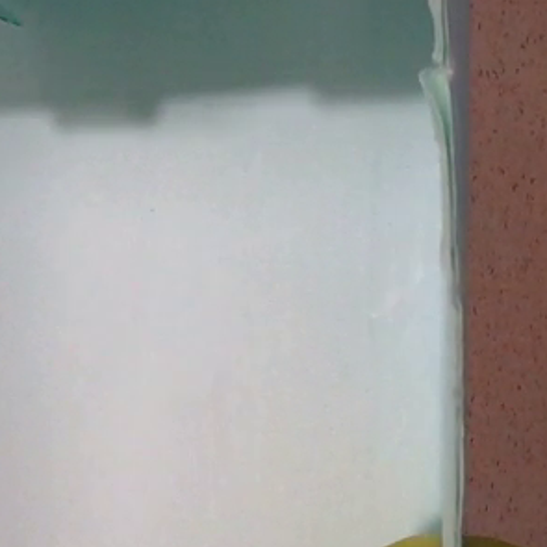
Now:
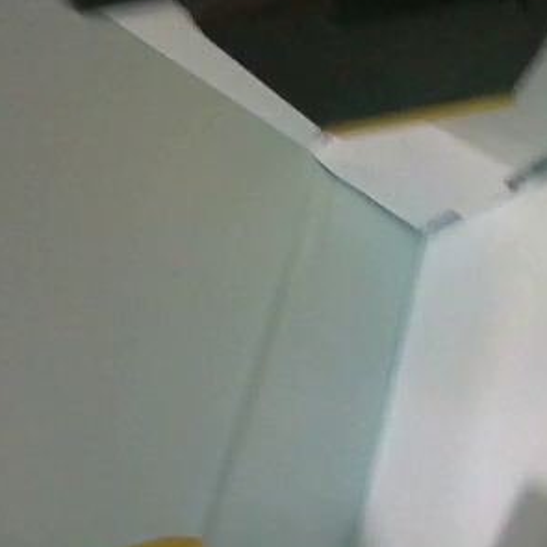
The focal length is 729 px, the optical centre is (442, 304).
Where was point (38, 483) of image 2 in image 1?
out of view
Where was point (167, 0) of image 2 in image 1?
moved
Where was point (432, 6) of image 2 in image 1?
moved
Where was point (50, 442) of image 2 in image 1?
out of view
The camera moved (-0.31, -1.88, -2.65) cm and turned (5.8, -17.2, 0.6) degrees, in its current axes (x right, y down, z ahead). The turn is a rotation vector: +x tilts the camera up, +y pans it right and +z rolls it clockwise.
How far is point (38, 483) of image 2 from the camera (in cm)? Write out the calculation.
In image 1: out of view, so can't triangulate
Depth by eye ≈ 13.5 cm
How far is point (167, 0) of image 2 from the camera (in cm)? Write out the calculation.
In image 1: it moved, so can't triangulate
Depth by eye ≈ 6.5 cm
